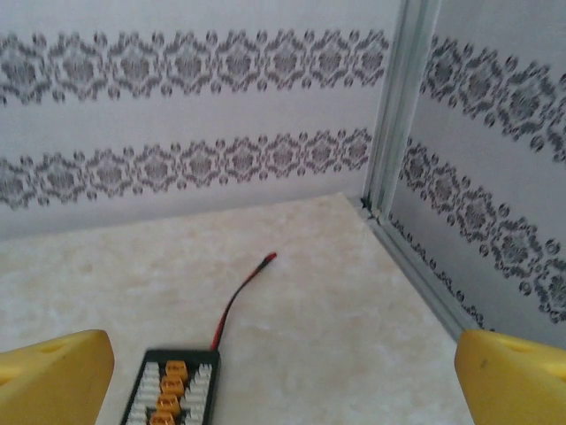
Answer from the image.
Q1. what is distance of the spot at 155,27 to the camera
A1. Around 383mm

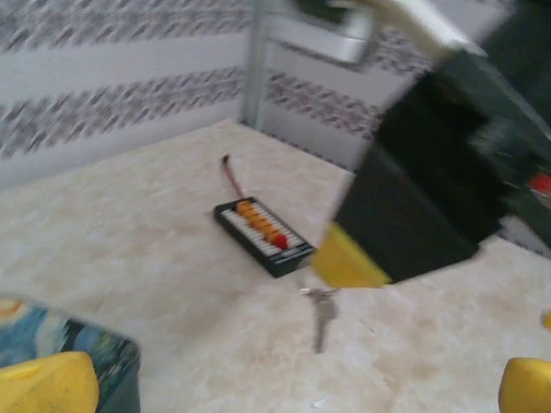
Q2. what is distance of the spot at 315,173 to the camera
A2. Around 759mm

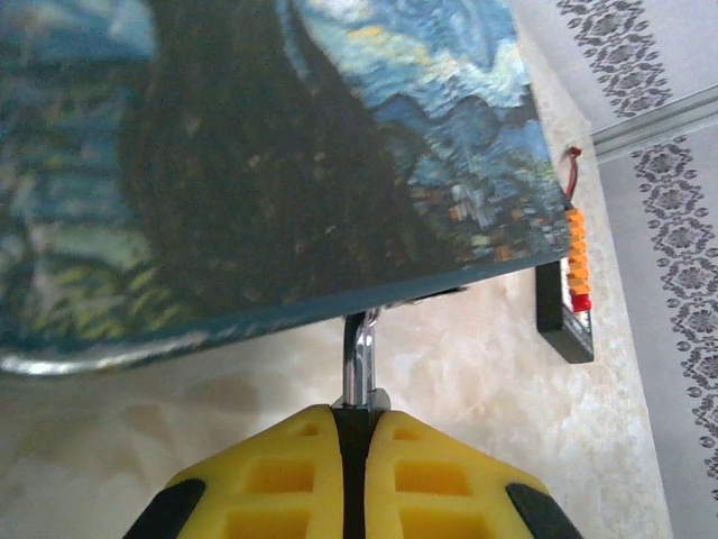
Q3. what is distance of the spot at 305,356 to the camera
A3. Around 152mm

